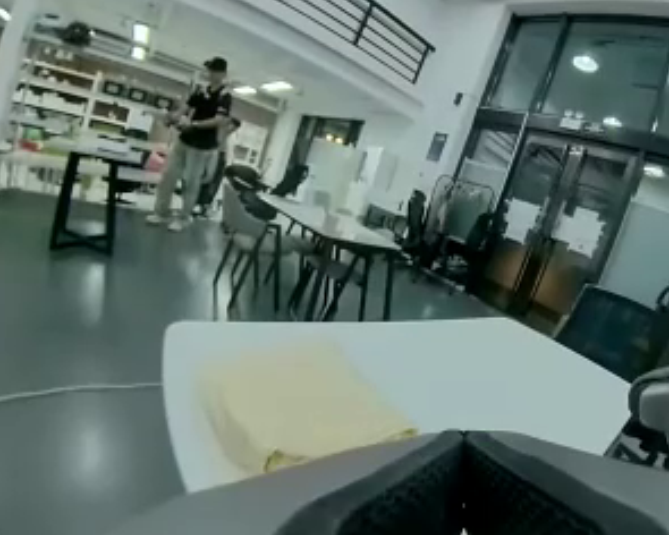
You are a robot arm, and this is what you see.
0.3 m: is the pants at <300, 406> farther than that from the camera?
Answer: Yes
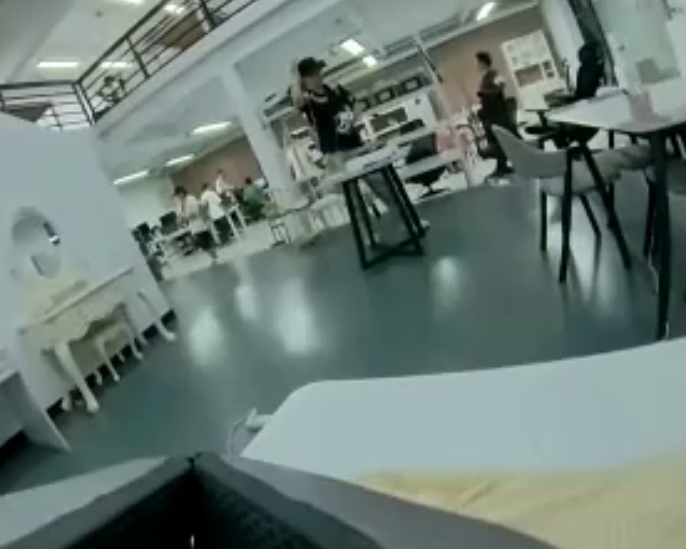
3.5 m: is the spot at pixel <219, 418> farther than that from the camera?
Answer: No
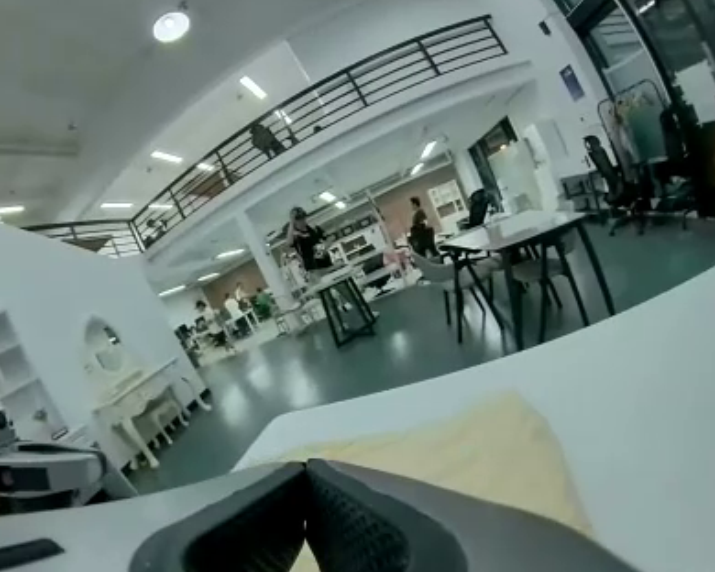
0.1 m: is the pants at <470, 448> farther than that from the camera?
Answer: Yes
